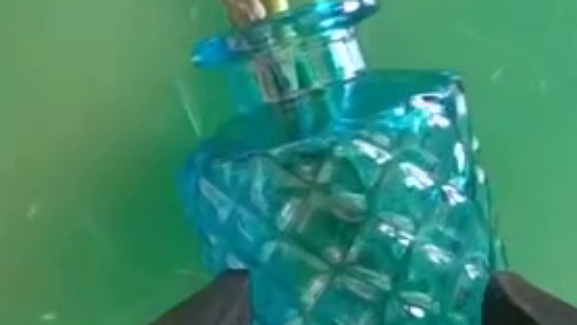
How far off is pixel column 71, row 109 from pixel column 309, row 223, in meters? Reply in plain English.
Roughly 0.064 meters.
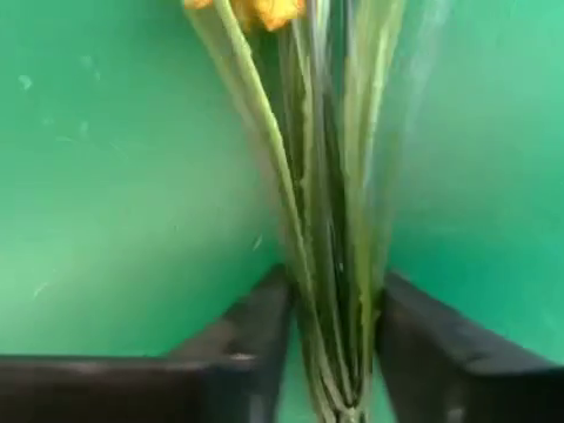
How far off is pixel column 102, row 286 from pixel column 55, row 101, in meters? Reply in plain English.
Roughly 0.054 meters.
